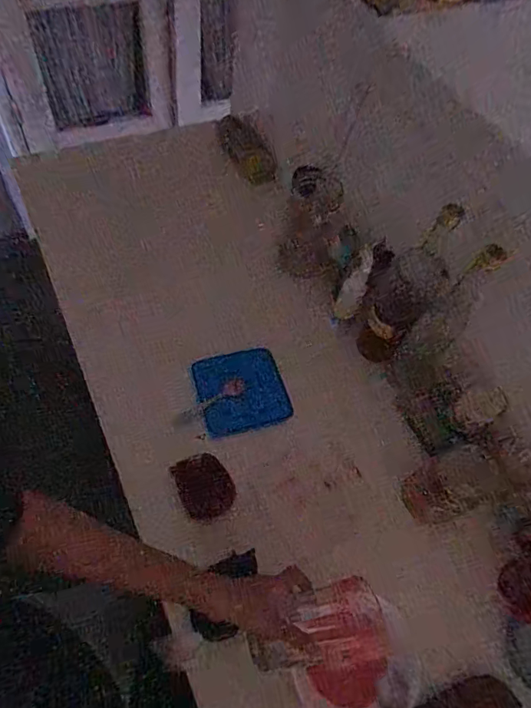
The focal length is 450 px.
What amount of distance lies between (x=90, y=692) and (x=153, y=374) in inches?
16.20

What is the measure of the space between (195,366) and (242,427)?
0.398 feet

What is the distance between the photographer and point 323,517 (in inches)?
26.36

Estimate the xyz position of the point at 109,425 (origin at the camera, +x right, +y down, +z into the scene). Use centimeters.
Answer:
(-23.9, 11.2, 66.9)

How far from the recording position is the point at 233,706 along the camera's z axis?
0.47 metres

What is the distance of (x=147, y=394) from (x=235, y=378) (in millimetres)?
139

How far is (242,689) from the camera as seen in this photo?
48.2cm

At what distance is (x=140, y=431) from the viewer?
2.223 feet

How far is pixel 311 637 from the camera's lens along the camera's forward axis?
0.51 m

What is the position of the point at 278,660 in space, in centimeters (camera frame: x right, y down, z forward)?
(1.6, 35.9, 49.9)

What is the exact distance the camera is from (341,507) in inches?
26.52

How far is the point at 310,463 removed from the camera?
69.5 cm

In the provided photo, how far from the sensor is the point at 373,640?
19.50 inches

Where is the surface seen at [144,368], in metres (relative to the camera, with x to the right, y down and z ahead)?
(-0.186, 0.026, 0.682)

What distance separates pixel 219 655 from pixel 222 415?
1.051ft

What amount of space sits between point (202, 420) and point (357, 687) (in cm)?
39.1

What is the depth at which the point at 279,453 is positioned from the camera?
0.70 metres

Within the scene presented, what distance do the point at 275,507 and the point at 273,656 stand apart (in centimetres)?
20.6
